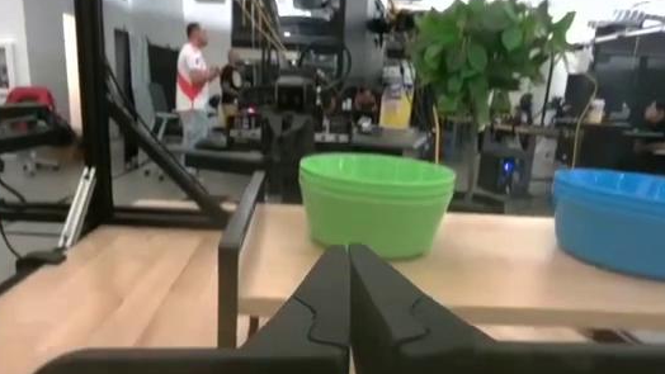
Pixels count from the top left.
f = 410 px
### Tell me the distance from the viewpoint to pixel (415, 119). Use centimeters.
About 144.2 cm

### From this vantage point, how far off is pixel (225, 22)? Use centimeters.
About 487.8 cm

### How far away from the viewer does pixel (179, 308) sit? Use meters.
About 0.471 m

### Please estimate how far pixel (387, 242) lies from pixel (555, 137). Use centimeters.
About 589.4 cm

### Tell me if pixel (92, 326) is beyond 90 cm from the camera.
No

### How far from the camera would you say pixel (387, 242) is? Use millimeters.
About 284 mm

